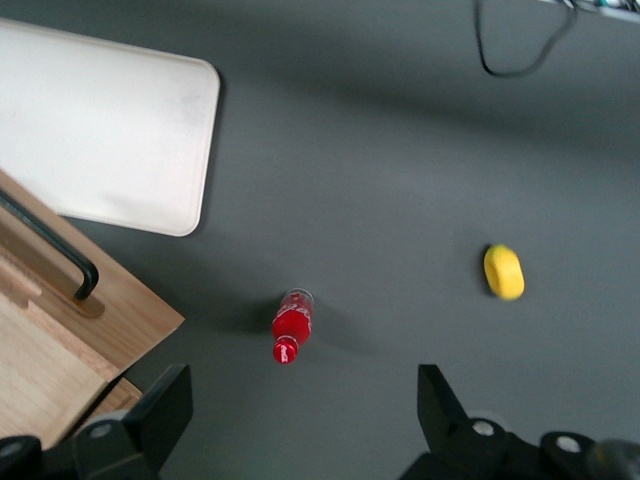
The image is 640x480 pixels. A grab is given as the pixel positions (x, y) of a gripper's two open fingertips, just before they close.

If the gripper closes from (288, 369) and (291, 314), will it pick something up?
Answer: Yes

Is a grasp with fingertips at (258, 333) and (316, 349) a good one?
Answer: Yes

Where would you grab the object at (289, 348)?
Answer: [[267, 337], [307, 346]]

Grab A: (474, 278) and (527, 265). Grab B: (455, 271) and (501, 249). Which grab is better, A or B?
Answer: A

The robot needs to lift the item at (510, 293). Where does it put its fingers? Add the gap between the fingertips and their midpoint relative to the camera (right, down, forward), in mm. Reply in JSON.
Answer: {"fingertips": [[474, 265], [528, 276]], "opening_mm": 88, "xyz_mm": [276, 48, 599]}

